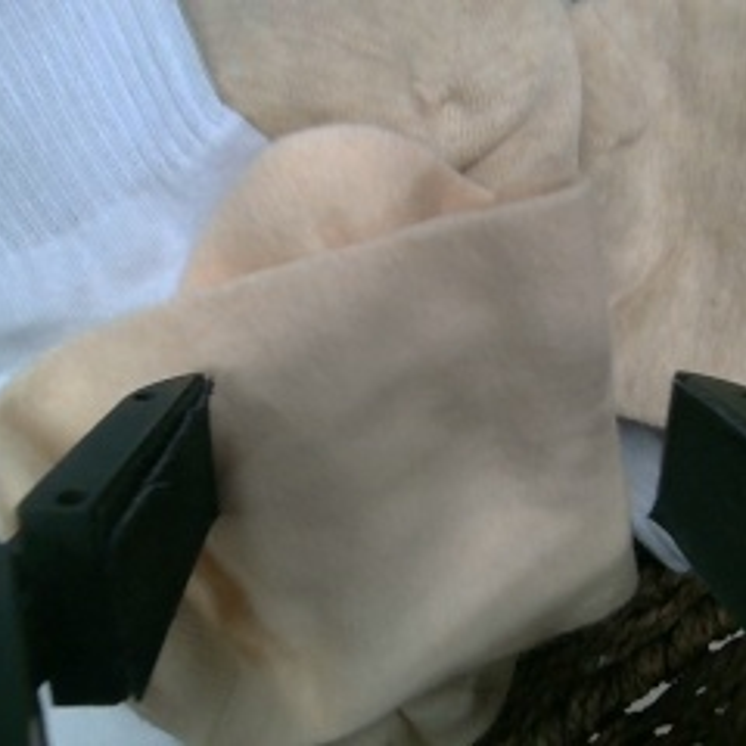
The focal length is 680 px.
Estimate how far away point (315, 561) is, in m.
0.107
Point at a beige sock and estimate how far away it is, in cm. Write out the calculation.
Pixel: (421, 536)
Opposite edges: (197, 261), (538, 639)
Size in pixels = sqrt((538 - 197)^2 + (639 - 261)^2) = 509 px
Actual size ≈ 8.9 cm
Depth = focal length * actual size / size in pixels = 680 * 8.9 / 509 = 11.9 cm
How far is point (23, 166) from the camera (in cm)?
10.3
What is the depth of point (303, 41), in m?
0.104
